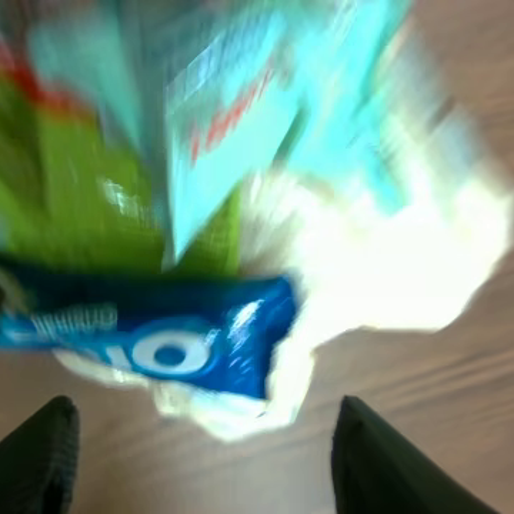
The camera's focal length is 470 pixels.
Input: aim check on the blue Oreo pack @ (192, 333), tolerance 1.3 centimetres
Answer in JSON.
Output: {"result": false}
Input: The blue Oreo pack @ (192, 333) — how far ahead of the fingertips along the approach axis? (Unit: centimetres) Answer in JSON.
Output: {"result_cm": 6.9}
